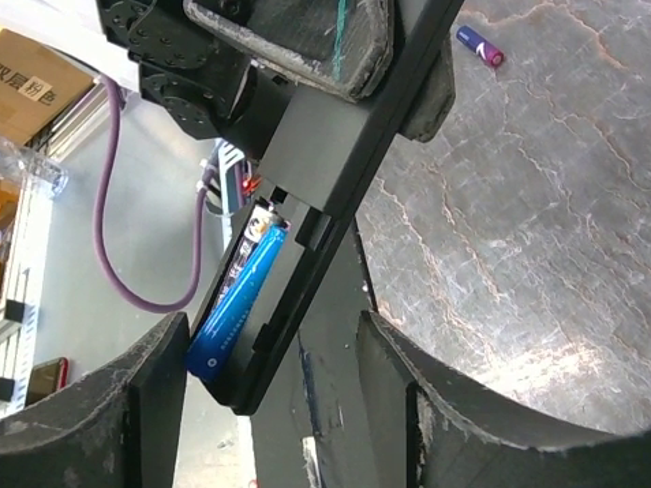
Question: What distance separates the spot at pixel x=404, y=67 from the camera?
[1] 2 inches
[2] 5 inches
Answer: [2]

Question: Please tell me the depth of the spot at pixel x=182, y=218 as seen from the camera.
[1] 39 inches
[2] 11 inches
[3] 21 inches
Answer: [3]

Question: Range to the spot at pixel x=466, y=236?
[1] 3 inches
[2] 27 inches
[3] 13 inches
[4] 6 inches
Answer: [3]

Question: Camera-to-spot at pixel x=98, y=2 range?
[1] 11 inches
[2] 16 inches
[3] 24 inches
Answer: [1]

